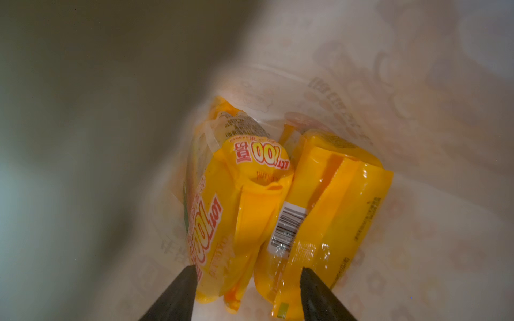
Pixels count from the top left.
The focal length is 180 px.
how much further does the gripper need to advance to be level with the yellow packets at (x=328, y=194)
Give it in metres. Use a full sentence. The along-axis distance from the fingertips to the yellow packets at (x=328, y=194) works out to 0.039 m.
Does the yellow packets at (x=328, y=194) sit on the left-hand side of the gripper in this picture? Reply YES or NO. NO.
